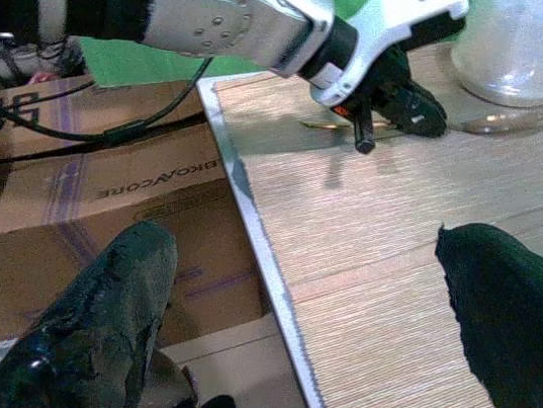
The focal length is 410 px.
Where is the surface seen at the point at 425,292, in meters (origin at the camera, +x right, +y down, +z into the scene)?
(0.102, 0.059, 0.270)

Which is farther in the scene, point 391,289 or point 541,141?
point 541,141

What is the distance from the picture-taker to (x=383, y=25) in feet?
0.894

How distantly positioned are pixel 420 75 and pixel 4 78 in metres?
0.934

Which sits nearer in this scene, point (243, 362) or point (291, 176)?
point (291, 176)

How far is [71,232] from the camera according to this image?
1.825ft

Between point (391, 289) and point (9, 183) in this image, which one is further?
point (9, 183)

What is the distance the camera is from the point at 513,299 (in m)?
0.070

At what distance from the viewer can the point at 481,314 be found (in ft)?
0.265

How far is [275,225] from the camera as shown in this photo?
0.311 metres

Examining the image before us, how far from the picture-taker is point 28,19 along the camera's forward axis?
0.196m

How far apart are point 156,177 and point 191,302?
0.297m

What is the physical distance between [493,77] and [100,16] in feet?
1.087

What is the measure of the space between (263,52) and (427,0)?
0.110 m

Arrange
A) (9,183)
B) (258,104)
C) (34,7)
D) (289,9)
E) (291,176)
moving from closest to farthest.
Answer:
(34,7), (289,9), (291,176), (258,104), (9,183)

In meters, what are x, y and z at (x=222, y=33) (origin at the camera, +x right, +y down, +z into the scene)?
(-0.029, -0.102, 0.247)

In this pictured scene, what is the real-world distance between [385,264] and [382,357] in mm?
66

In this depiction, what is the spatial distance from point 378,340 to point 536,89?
265mm

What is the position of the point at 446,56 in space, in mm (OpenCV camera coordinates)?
(188, -159, 437)

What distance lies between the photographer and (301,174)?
1.123 feet

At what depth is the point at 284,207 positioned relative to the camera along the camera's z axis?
1.055 feet

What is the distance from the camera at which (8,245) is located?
54.9cm

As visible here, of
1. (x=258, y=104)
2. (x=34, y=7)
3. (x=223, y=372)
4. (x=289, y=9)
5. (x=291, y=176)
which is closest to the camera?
(x=34, y=7)
